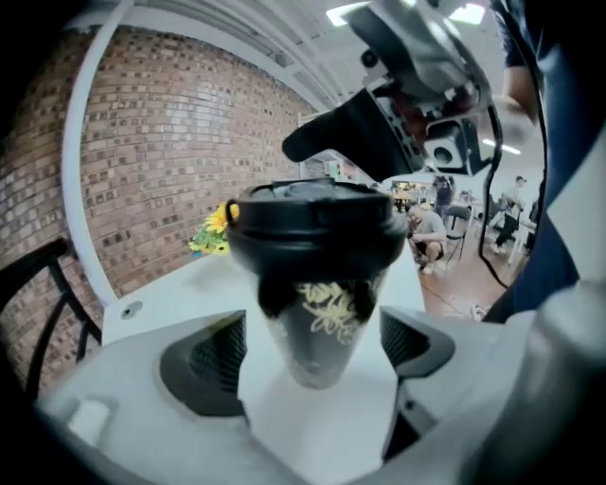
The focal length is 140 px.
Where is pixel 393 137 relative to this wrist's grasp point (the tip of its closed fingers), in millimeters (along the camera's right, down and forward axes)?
(70, -147, -9)

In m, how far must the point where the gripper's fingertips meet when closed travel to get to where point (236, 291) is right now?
0.233

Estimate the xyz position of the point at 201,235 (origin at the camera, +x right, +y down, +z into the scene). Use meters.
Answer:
(-0.241, -0.012, 0.277)

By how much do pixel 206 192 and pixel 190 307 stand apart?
974mm

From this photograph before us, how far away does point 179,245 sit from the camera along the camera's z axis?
77.3 cm

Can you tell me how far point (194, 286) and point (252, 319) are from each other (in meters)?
0.190

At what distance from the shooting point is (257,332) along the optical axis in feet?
0.615

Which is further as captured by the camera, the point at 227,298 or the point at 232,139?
the point at 232,139

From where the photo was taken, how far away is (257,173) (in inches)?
49.42

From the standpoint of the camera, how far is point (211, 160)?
2.820 ft

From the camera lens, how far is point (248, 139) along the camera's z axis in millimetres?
1080

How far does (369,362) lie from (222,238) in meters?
0.325

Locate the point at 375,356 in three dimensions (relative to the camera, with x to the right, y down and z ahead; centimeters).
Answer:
(8.7, 15.0, 14.4)

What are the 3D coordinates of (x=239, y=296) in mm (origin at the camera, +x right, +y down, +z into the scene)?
(-139, 112, 260)

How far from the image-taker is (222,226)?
0.276 m

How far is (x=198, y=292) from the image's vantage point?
0.852ft

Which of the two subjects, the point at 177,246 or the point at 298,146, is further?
the point at 177,246

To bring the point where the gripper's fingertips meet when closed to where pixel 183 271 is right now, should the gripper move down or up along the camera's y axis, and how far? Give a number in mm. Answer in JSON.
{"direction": "down", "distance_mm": 35}

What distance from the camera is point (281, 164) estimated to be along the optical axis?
151.3 cm

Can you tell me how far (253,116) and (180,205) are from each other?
1045 millimetres

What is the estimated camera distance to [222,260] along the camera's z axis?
395 millimetres

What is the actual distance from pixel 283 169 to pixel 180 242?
1.294 m

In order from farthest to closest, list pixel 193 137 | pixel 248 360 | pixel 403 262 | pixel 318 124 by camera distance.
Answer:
pixel 193 137 > pixel 403 262 > pixel 248 360 > pixel 318 124

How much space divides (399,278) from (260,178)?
1.407 metres

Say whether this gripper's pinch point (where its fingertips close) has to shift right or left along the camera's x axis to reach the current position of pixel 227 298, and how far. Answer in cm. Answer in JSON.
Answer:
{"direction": "left", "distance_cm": 16.7}

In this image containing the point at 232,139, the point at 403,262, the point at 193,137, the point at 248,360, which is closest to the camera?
the point at 248,360

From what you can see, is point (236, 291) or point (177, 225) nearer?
point (236, 291)
